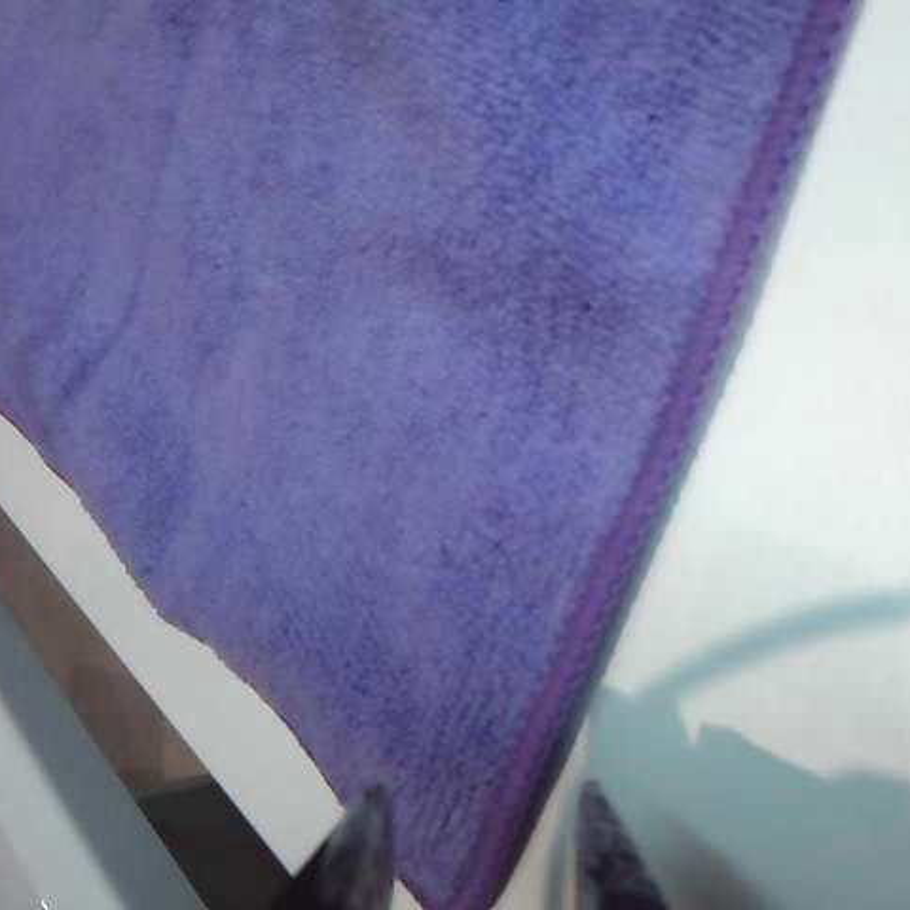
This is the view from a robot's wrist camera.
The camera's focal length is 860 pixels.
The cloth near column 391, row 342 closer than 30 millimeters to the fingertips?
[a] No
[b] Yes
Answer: [a]
